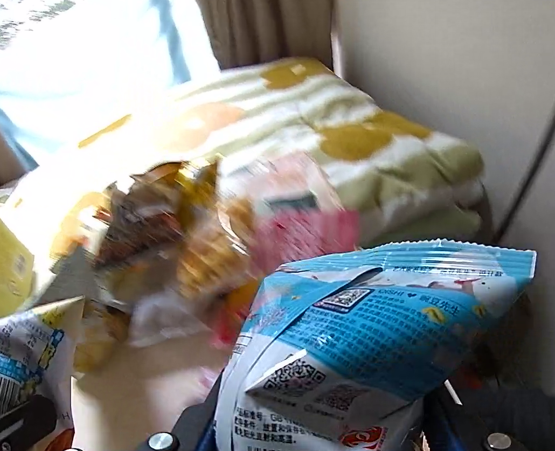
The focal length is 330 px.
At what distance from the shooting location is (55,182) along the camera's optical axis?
85.7cm

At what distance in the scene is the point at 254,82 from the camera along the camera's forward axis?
3.127 feet

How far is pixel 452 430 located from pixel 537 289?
2.125ft

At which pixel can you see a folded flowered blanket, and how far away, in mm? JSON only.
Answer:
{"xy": [316, 139], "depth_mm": 604}

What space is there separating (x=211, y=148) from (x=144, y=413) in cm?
62.5

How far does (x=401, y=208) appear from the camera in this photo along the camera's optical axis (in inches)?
18.95

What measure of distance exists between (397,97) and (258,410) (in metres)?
0.965

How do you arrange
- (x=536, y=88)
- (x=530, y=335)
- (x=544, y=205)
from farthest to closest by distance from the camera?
(x=530, y=335), (x=544, y=205), (x=536, y=88)

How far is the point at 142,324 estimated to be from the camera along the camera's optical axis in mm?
244

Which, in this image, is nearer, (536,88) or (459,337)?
(459,337)

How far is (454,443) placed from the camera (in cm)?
6.2

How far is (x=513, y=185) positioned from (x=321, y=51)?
2.894 feet

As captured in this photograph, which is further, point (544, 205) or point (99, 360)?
point (544, 205)

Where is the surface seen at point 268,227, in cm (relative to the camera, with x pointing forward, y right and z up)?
(23.7, -0.7, -0.1)

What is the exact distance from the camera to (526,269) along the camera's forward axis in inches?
2.65

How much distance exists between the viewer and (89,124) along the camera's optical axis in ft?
3.918

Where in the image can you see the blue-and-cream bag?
(9, 376)

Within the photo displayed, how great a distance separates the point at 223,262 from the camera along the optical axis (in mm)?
221

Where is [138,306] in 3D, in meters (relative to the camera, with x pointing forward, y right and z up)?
(0.251, -0.117, -0.062)
